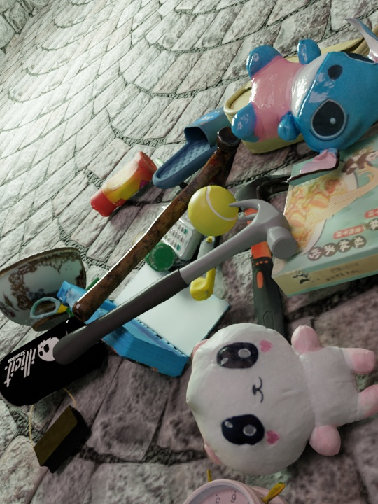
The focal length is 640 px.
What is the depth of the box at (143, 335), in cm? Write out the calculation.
Endpoints: (64, 282), (198, 341)
Physical size ≈ 19.6 cm
Size in pixels = √((198 - 64)² + (341 - 282)²) = 146 px
Depth = focal length × physical size / size in pixels = 640 × 19.6 / 146 = 85.9 cm
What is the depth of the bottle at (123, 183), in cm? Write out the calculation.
Endpoints: (94, 210), (151, 159)
Physical size ≈ 13.8 cm
Size in pixels = √((151 - 94)² + (210 - 159)²) = 76 px
Depth = focal length × physical size / size in pixels = 640 × 13.8 / 76 = 116.2 cm
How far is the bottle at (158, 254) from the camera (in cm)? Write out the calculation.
Endpoints: (170, 246), (151, 268)
Physical size ≈ 4.4 cm
Size in pixels = √((170 - 151)² + (268 - 246)²) = 29 px
Depth = focal length × physical size / size in pixels = 640 × 4.4 / 29 = 97.1 cm
